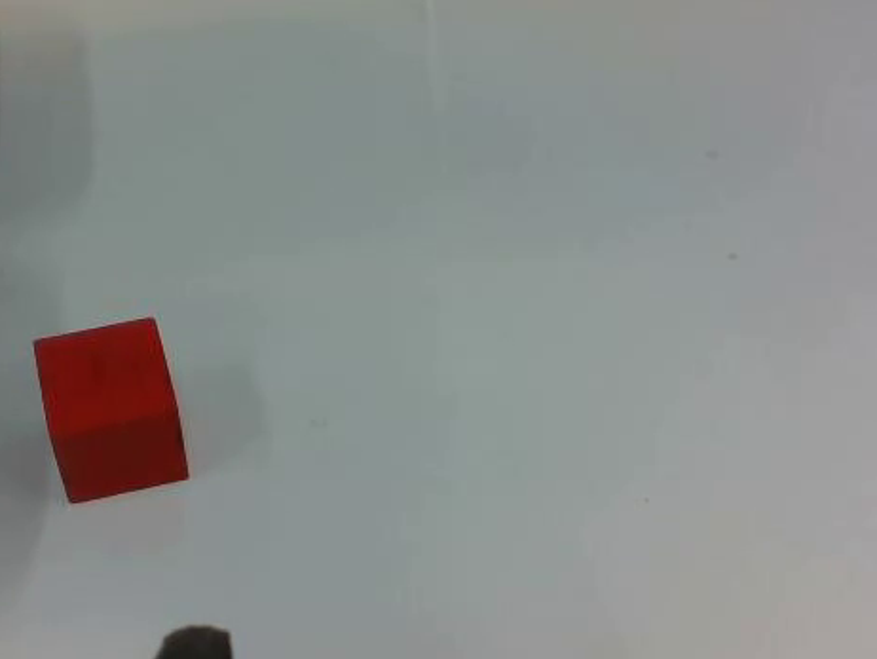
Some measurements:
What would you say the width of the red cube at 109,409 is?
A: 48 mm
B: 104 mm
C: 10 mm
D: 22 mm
A
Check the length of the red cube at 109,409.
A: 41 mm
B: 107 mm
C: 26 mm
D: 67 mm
D
